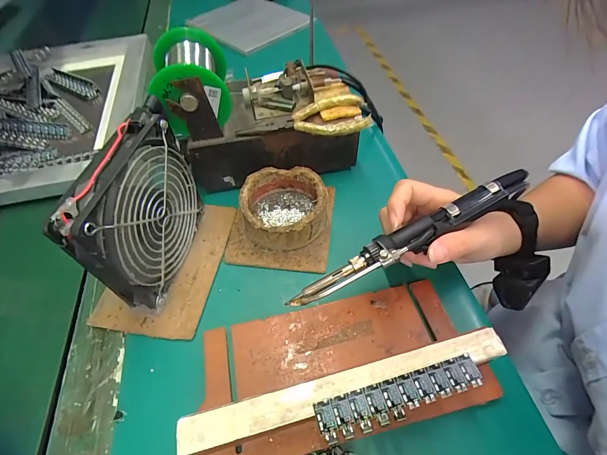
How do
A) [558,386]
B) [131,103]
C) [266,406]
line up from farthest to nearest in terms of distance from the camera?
[131,103] → [558,386] → [266,406]

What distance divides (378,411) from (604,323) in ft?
0.55

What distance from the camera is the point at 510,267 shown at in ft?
1.00

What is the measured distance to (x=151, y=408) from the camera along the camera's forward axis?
0.784 ft

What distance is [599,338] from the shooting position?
0.22 m

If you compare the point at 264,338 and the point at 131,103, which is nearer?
the point at 264,338

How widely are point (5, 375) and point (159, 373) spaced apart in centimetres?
13.8

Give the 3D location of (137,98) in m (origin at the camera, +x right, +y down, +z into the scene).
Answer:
(-0.248, -0.193, 0.479)

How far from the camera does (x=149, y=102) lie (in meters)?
0.25

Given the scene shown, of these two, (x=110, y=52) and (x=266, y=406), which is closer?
(x=266, y=406)

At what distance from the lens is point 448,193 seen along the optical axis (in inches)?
10.23

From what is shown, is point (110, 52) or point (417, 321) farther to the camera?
point (110, 52)

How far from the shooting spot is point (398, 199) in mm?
251

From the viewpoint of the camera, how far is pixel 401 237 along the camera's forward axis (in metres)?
0.24

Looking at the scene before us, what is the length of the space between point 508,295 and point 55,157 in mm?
544

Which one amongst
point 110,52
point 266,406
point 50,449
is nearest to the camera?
point 266,406

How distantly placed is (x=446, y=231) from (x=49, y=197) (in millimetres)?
428

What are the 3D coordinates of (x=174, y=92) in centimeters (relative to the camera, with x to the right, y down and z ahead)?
(-11.1, -11.6, 27.6)

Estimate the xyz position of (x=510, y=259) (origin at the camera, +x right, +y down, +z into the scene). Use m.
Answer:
(0.198, 0.030, 0.306)

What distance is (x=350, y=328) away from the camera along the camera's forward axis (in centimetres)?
26.4

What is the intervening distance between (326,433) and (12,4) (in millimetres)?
1131

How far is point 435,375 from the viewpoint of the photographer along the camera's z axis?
0.21 meters

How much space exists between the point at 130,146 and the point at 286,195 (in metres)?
0.17
